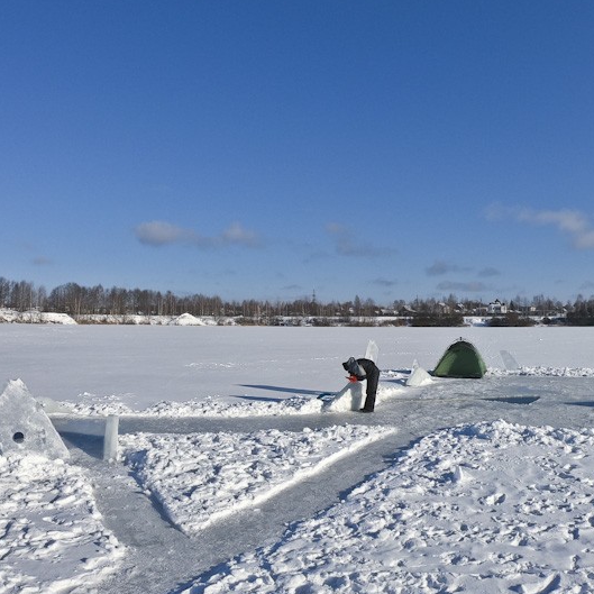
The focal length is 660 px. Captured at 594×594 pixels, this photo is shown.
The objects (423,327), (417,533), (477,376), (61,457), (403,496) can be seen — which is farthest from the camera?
(423,327)

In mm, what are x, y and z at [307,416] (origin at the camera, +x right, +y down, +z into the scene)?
(156, 1945, 10732)

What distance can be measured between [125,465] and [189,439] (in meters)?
1.26

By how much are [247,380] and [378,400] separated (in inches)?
167

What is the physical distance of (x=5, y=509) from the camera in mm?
5739

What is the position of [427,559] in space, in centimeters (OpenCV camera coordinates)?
(93, 188, 477)

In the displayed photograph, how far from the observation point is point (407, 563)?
471 centimetres

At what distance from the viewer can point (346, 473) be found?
7.27 metres

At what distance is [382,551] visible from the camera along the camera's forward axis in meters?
4.92

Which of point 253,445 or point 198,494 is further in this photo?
point 253,445

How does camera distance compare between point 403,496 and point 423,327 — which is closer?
point 403,496

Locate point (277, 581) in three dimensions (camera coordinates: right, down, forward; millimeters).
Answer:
(-130, 1891, 4382)

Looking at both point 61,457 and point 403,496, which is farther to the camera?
point 61,457

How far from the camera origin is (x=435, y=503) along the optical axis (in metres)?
6.06

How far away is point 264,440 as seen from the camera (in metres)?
8.59

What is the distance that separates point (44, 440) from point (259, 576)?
156 inches

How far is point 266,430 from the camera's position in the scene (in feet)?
30.7

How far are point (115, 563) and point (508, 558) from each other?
111 inches

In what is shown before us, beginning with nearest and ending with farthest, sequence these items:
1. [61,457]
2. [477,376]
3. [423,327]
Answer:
[61,457], [477,376], [423,327]

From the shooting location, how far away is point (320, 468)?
746 centimetres

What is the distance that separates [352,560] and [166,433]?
4.79m

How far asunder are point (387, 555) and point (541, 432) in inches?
192

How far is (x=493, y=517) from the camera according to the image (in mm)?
5712
